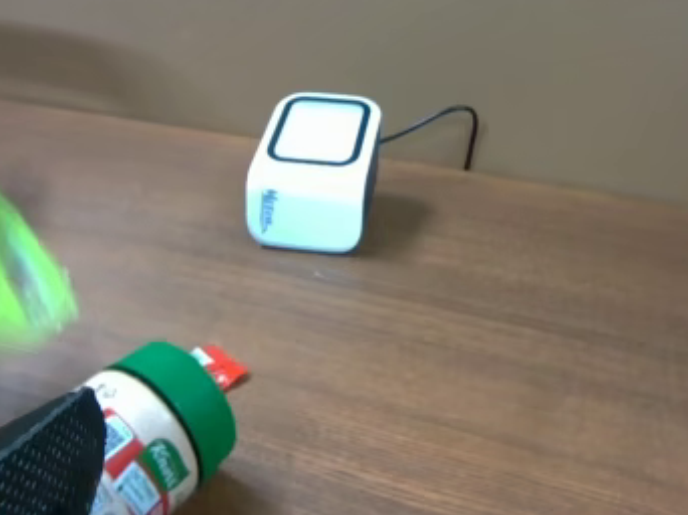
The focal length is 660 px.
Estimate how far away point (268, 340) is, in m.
0.402
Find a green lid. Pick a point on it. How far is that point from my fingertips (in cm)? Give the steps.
Where the fingertips would meet: pixel (416, 426), depth ≈ 9.5 cm
Green lid: pixel (157, 363), depth ≈ 26.4 cm
Forward = object depth - fingertip depth = 26.4 - 9.5 = 16.9 cm
Right of the fingertips ≈ -10.5 cm
Down from the fingertips ≈ 3.7 cm
Straight-line distance = sqrt(forward^2 + right^2 + down^2) = sqrt(16.9^2 + (-10.5)^2 + 3.7^2) = 20.2 cm
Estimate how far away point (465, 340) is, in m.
0.411
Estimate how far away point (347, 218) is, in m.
0.481
